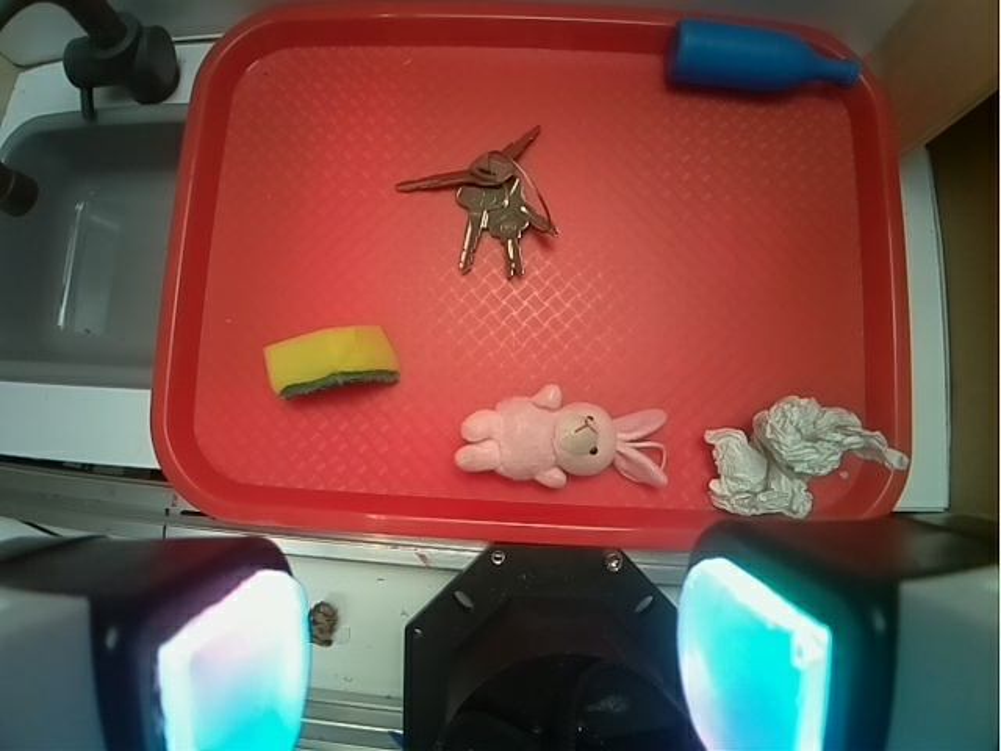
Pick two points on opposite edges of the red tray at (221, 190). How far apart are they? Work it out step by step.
Actual size ≈ 41.3 cm
Edge pixels: (169, 258), (904, 290)
Size in pixels = √((904 - 169)² + (290 - 258)²) = 736 px
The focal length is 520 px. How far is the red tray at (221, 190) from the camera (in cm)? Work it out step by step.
Depth = focal length · actual size / size in pixels = 520 · 41.3 / 736 = 29.2 cm
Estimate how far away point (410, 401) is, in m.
0.286
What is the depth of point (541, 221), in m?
0.280
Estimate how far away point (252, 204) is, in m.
0.303
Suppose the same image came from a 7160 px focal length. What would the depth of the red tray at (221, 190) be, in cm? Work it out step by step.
Depth = focal length · actual size / size in pixels = 7160 · 41.3 / 736 = 401.8 cm
